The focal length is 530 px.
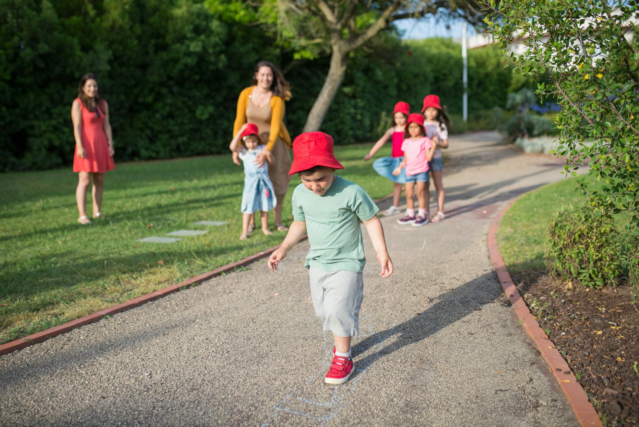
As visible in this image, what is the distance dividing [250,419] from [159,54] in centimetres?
1843

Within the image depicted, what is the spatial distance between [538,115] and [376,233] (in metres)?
21.0

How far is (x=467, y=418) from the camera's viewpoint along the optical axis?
287 centimetres

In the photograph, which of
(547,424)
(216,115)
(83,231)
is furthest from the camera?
(216,115)

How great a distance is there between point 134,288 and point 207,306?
873 mm

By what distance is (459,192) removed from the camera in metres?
11.0

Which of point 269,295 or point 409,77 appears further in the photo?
point 409,77

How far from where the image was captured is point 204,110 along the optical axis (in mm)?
20953

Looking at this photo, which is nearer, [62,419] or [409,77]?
[62,419]

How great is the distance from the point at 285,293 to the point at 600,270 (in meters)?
2.78

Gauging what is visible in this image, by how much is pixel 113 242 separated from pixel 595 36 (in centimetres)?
579

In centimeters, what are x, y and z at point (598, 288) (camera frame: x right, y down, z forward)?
(239, 65, 452)

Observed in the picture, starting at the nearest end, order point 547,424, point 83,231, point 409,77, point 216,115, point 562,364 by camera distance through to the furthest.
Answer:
point 547,424 < point 562,364 < point 83,231 < point 216,115 < point 409,77

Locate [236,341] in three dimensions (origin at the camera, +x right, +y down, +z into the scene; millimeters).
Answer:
(-622, 957, 3939)

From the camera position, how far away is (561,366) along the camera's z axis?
332 centimetres

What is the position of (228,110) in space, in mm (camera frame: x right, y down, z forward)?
(-3851, -4343, 22266)

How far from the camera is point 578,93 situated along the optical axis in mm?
3514

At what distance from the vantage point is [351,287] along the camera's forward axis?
3314 mm

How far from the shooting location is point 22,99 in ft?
53.8

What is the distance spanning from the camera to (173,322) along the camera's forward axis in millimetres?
4348

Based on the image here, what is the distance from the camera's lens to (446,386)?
3.22 m

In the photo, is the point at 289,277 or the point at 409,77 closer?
the point at 289,277

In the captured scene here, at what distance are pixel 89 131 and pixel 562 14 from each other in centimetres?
681
